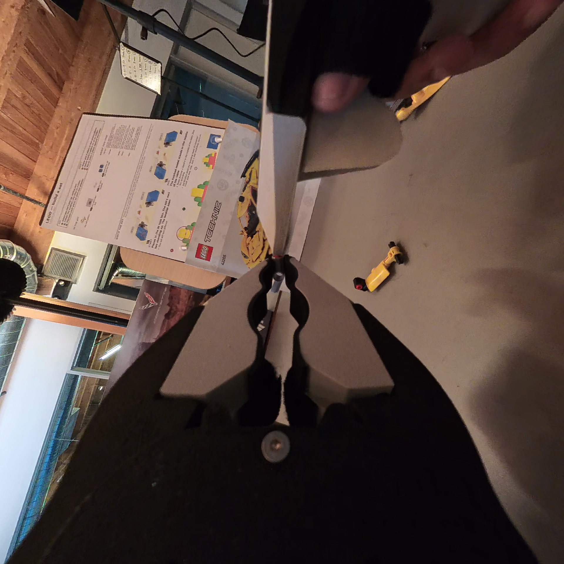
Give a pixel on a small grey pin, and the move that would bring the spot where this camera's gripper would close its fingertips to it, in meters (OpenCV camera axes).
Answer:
[277, 276], offset (-0.003, 0.011, -0.013)

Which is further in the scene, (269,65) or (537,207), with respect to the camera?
(537,207)

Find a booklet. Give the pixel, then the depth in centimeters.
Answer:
(219, 213), 41.1 centimeters

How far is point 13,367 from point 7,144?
271.0 centimetres

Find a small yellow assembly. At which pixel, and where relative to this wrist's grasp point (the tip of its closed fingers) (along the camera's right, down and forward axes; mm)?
[380, 271], offset (81, 6, 41)

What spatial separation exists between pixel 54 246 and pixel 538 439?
4.52m

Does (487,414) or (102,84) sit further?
(102,84)

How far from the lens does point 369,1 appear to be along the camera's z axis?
0.07m

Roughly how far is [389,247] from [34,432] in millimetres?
4886

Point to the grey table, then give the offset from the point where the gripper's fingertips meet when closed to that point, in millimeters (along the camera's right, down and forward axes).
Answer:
[457,305], offset (98, 27, -20)

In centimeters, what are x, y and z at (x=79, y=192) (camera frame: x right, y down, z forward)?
(-44.7, -19.7, 52.2)

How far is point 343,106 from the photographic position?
8.6 centimetres

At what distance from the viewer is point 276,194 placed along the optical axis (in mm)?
103

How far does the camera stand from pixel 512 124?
13.1 centimetres

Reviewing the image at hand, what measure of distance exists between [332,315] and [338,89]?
0.08 metres

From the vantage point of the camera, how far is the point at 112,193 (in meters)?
0.50

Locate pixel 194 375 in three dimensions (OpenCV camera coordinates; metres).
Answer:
(-0.025, 0.027, 0.068)

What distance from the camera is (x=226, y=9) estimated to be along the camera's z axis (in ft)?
12.43

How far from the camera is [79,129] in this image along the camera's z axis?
550mm

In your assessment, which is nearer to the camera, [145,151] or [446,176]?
[446,176]

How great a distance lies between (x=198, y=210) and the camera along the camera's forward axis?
47.0 centimetres
